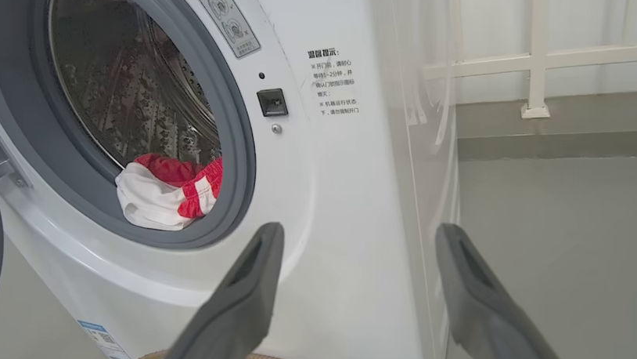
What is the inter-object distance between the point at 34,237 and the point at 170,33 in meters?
0.40

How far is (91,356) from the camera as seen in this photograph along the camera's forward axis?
0.74m

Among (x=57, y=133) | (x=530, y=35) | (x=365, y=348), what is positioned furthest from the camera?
(x=530, y=35)

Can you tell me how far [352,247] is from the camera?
1.075 ft

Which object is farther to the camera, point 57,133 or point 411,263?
point 57,133

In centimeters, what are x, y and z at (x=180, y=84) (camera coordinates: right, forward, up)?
(-24.8, 70.6, 17.1)

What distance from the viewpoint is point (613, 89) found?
0.93 metres

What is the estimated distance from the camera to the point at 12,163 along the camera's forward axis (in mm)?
476

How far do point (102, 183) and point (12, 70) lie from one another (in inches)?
6.15

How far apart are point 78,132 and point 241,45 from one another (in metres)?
0.33

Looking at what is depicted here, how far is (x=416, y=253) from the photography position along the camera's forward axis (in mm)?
338

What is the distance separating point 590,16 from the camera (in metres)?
0.82

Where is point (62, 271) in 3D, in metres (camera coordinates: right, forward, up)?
(-0.354, 0.553, -0.128)

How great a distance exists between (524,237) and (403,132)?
57.2 centimetres

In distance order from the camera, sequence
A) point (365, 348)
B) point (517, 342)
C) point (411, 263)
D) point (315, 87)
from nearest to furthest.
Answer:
point (517, 342) → point (315, 87) → point (411, 263) → point (365, 348)

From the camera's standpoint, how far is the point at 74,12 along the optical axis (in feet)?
1.64

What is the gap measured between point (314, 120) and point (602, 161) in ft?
2.97

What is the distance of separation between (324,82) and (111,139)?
0.42 metres

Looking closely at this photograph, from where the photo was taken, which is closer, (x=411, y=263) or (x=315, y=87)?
(x=315, y=87)

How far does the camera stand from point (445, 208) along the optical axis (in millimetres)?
513

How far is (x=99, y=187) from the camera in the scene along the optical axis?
0.50 meters

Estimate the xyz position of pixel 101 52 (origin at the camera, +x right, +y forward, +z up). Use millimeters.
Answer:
(-324, 587, 190)
